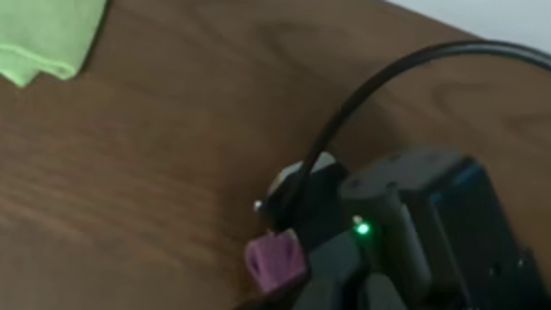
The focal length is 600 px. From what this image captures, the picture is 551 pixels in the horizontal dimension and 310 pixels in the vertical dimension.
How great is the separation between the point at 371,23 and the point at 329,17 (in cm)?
5.3

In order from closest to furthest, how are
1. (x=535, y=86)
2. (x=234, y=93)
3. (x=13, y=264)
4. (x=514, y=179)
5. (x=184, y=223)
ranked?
(x=13, y=264), (x=184, y=223), (x=234, y=93), (x=514, y=179), (x=535, y=86)

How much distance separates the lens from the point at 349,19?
2.186 feet

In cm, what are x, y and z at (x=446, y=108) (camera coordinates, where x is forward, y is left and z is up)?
(66.2, -19.3, 5.2)

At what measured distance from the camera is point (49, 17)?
1.746 ft

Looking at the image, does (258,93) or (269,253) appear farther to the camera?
(258,93)

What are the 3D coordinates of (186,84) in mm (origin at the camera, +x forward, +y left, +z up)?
(577, 82, 67)

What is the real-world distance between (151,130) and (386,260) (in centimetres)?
34.0

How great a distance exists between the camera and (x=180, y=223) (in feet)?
1.737

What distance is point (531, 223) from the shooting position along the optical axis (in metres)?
0.639

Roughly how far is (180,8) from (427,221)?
0.435 metres

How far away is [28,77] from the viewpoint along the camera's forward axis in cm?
53.0

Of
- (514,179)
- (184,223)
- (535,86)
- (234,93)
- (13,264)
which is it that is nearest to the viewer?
(13,264)

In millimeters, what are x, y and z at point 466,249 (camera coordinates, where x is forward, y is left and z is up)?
(241, -77, -38)

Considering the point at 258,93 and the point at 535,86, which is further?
the point at 535,86

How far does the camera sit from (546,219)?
64.8cm

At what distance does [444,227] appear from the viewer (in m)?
0.237

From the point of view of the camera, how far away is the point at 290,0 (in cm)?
65.2

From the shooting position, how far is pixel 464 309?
0.237 metres

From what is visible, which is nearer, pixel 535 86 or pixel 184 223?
pixel 184 223

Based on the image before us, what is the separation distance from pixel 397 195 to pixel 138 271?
31.5cm

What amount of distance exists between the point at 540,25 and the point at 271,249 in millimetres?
449

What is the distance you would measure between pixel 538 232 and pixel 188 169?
380 millimetres
